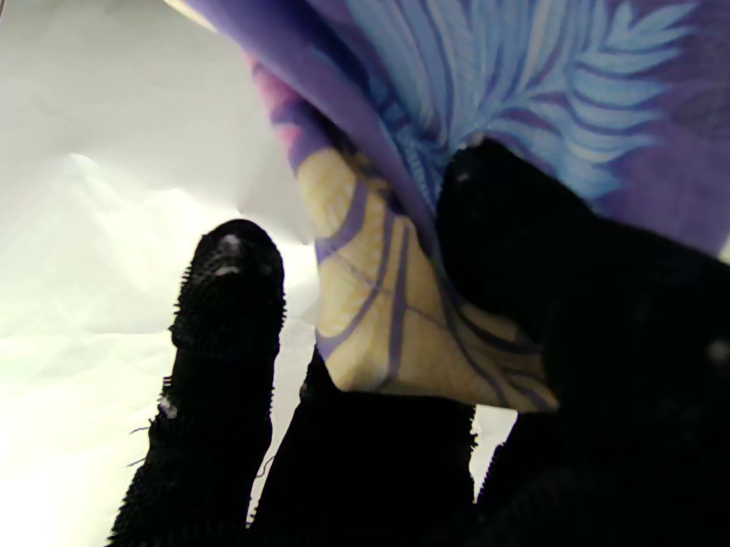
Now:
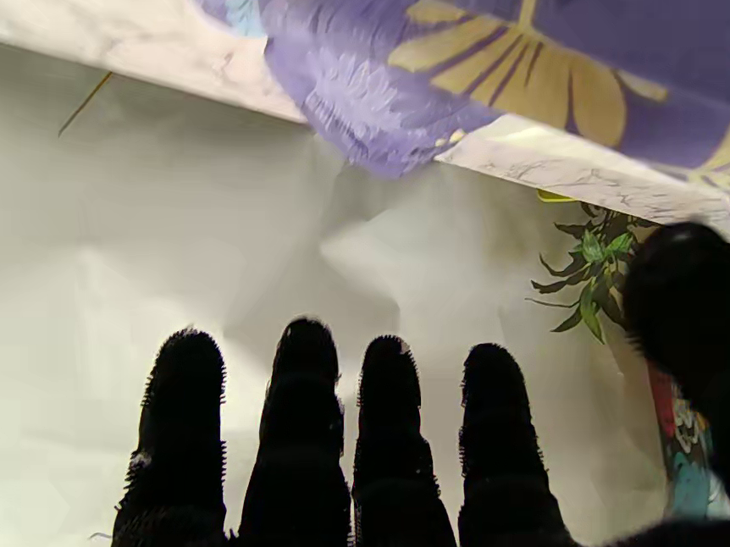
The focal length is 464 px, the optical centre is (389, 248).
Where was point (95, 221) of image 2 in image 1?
[71, 123]
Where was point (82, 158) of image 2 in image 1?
[30, 54]
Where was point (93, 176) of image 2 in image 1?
[50, 73]
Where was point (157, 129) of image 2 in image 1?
[99, 0]
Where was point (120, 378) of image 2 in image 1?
[155, 268]
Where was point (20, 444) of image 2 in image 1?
[88, 340]
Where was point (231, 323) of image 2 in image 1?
[243, 203]
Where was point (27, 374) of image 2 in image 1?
[68, 282]
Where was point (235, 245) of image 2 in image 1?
[224, 118]
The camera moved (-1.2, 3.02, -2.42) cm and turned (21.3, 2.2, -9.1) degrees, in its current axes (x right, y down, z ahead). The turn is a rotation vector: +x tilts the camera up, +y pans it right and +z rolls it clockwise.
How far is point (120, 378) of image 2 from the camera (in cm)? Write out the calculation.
Match in image 1: (155, 268)
Lens distortion: small
Corrected for the turn = (155, 268) rotated by (-21.3, -2.2, 9.1) degrees = (99, 409)
Disparity in y = 409 - 378 = 31 px
Pixels from centre = 409 - 248 = 161 px
Depth = (focal length · move down - pixels from centre · move ahead) / disparity = (464 · 3.02 - 161 · (-2.42)) / 31 = (1401.28 - (-389.62)) / 31 = 1790.9 / 31 = 57.8 cm
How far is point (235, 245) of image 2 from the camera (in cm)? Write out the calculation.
Match in image 1: (224, 118)
Lens distortion: small
Corrected for the turn = (224, 118) rotated by (-21.3, -2.2, 9.1) degrees = (220, 268)
Disparity in y = 268 - 245 = 23 px
Pixels from centre = 268 - 248 = 20 px
Depth = (focal length · move down - pixels from centre · move ahead) / disparity = (464 · 3.02 - 20 · (-2.42)) / 23 = (1401.28 - (-48.4)) / 23 = 1449.68 / 23 = 63.0 cm
